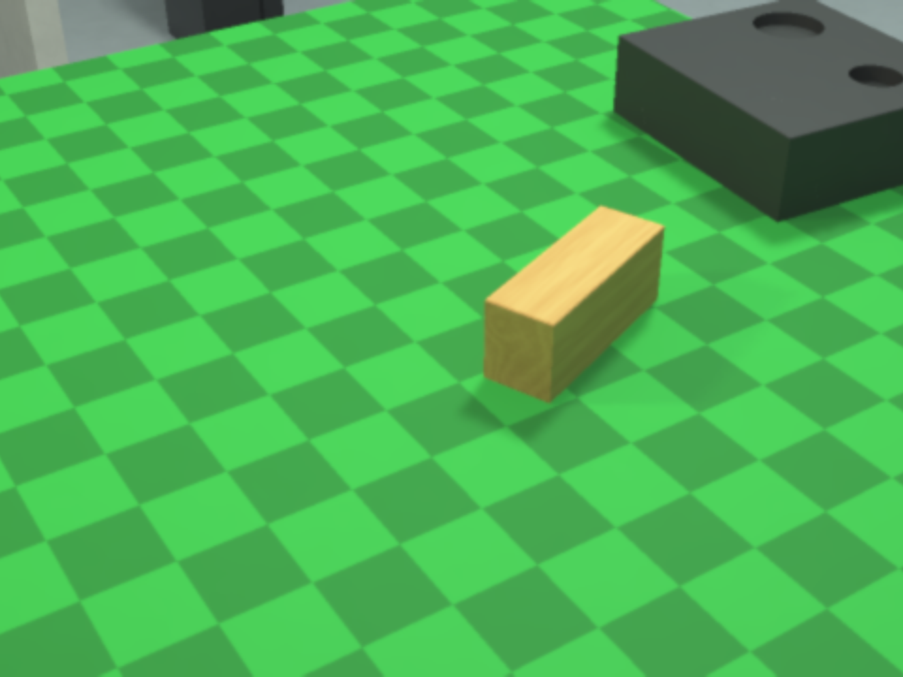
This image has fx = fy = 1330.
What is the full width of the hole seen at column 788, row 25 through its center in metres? 0.049 m
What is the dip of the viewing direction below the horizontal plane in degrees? 35°
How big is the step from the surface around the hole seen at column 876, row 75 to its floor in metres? 0.011 m
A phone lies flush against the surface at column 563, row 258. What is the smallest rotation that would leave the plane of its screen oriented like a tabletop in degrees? 0°
